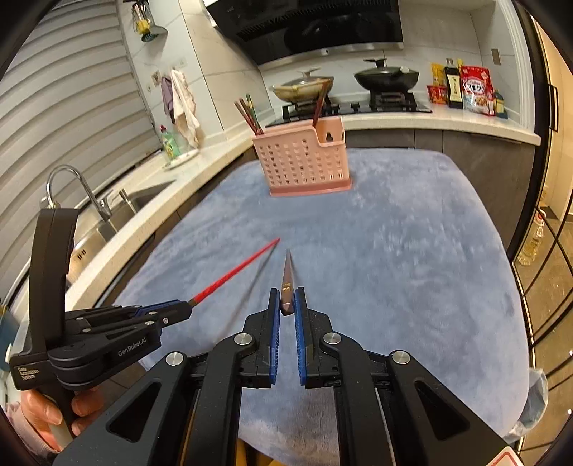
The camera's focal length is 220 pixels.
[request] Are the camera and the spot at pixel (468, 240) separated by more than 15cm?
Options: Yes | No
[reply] Yes
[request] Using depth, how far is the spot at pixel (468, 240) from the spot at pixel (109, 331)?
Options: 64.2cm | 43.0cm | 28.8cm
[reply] 43.0cm
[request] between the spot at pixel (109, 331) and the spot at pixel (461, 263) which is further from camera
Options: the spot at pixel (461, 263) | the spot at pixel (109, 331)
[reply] the spot at pixel (461, 263)
